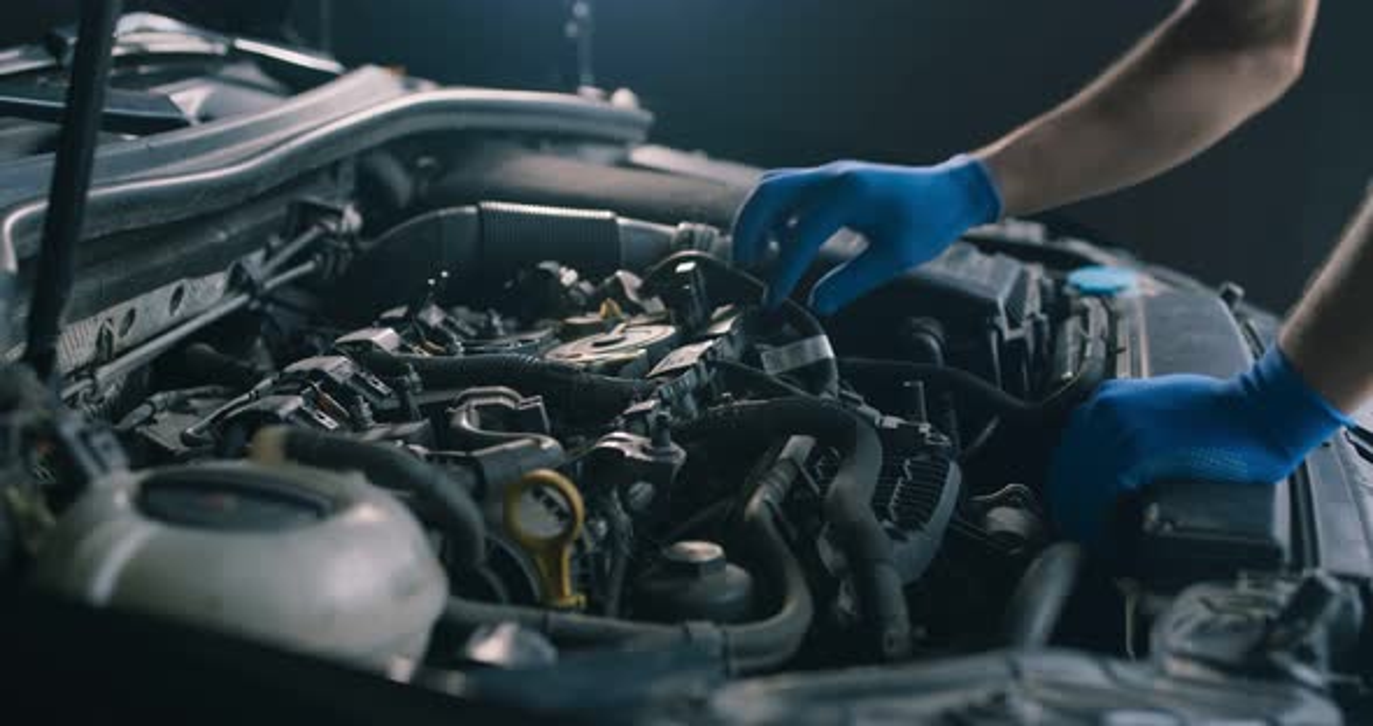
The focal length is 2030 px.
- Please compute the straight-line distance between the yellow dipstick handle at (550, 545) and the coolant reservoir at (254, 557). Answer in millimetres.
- about 201 millimetres
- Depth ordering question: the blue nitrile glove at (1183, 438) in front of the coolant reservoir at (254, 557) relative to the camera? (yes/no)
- no
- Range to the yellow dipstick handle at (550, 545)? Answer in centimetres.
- about 103.1 centimetres
